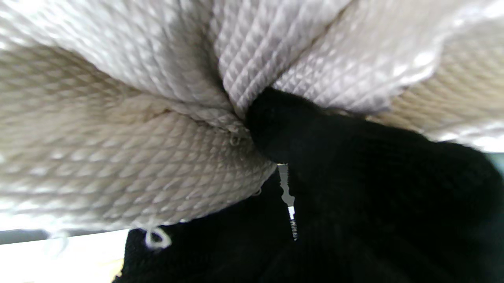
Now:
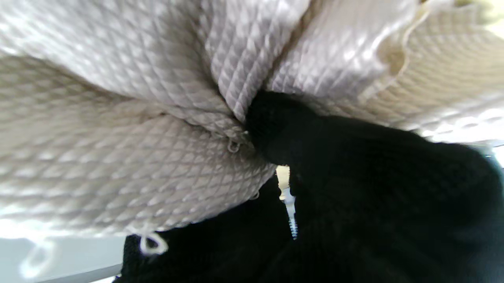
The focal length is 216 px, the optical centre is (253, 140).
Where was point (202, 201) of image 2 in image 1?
moved
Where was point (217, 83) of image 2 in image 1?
moved
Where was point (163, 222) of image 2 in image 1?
moved
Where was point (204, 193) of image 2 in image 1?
moved
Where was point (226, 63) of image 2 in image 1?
moved
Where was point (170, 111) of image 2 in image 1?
moved
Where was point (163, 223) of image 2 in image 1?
moved
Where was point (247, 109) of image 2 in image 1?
moved
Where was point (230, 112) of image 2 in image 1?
moved
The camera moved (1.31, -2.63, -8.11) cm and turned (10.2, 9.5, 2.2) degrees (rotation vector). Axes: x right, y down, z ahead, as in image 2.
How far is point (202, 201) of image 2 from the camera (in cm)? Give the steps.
In image 1: it moved, so can't triangulate
Depth ≈ 7.2 cm
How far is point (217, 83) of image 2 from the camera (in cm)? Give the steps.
In image 1: it moved, so can't triangulate
Depth ≈ 7.6 cm
